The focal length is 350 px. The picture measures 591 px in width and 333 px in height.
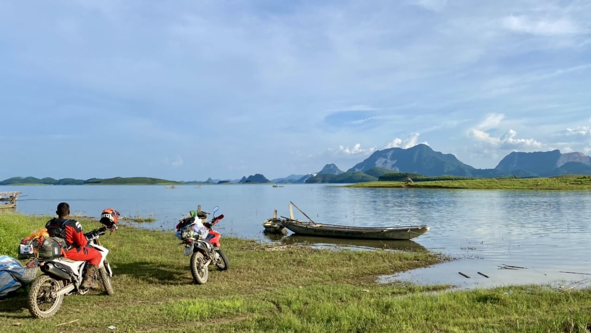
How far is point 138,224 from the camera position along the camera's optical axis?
34406 mm

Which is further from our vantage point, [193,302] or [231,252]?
[231,252]

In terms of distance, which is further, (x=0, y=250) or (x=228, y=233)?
(x=228, y=233)

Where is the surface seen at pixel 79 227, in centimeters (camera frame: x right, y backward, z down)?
(-511, -836, 144)

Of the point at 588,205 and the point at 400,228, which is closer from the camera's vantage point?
the point at 400,228

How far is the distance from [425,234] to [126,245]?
69.8ft

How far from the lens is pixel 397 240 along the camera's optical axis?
25.2 m

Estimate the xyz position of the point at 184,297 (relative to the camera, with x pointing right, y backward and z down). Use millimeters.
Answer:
(-2952, -9367, 3480)

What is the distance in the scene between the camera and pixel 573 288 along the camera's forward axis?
11.0 metres

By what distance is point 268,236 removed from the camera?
29.2m

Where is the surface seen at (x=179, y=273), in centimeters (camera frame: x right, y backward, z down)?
(-398, -1216, 369)

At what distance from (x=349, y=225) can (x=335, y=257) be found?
2081 centimetres

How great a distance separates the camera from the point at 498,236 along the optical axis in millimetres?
26422

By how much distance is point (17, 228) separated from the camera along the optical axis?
17.6m

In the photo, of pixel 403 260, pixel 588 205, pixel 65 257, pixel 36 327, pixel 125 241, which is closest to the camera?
pixel 36 327

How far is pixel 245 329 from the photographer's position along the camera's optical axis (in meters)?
6.62

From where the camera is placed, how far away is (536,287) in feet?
36.1

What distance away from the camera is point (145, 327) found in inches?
273

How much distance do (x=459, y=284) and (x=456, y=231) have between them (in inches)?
737

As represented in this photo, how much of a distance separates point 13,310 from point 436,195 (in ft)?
260

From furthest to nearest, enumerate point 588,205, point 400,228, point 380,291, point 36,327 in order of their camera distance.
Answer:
point 588,205 > point 400,228 > point 380,291 > point 36,327

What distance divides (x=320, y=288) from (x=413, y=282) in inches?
161

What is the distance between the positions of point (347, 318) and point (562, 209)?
47264 millimetres
